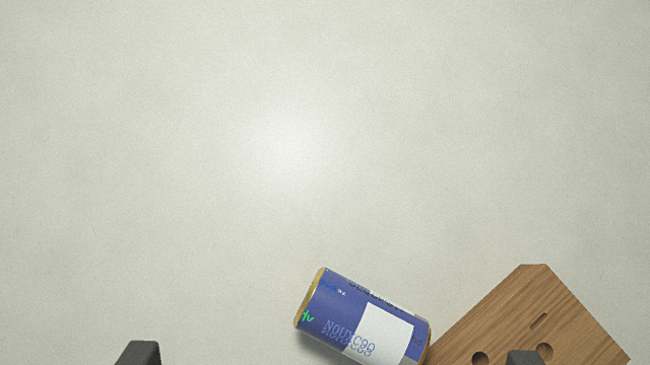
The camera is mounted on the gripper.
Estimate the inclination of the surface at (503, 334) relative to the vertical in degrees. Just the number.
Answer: 90
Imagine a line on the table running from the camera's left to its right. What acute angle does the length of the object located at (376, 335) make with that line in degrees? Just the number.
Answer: 27
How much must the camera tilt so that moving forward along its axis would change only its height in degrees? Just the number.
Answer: 11
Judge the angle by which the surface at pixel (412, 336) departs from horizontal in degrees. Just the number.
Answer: 25
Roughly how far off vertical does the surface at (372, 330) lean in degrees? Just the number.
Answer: 87
